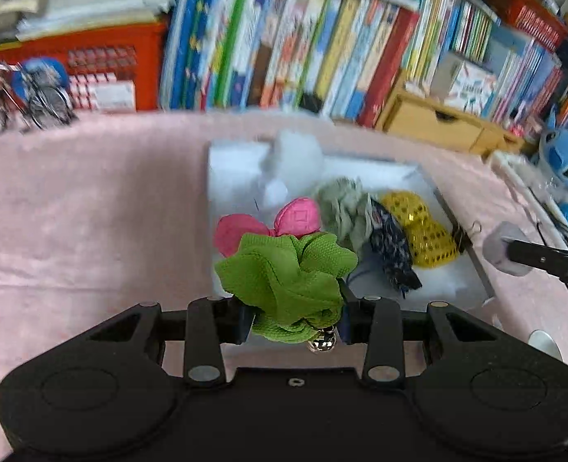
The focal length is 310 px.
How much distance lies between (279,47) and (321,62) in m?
0.078

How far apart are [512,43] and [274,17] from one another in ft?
1.642

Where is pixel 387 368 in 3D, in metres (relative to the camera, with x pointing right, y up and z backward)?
(0.023, -0.031, -0.062)

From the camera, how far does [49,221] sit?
239 millimetres

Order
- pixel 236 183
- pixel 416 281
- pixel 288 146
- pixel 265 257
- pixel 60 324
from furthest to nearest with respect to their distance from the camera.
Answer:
1. pixel 236 183
2. pixel 288 146
3. pixel 416 281
4. pixel 60 324
5. pixel 265 257

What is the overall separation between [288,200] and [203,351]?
0.236 metres

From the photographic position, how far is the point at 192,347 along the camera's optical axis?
0.072m

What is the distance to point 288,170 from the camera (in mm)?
299

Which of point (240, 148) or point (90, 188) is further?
point (240, 148)

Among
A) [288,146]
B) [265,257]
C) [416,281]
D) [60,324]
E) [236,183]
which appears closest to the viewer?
[265,257]

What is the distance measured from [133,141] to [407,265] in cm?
33.9

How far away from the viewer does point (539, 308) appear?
0.333 meters

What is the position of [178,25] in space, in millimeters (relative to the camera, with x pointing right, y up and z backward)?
(-137, 257, -310)

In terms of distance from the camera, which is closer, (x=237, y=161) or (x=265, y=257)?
(x=265, y=257)

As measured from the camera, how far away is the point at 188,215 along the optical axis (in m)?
0.291

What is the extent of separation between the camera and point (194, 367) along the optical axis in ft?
0.210

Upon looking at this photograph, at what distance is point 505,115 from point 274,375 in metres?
0.742

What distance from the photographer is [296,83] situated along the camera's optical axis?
17.69 inches

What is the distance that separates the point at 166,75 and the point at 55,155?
0.601ft

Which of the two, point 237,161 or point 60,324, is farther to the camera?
point 237,161

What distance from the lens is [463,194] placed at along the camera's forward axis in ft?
1.485

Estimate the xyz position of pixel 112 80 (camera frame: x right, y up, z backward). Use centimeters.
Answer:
(-22.8, 19.2, -32.1)

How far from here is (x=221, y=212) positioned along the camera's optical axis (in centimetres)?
30.2
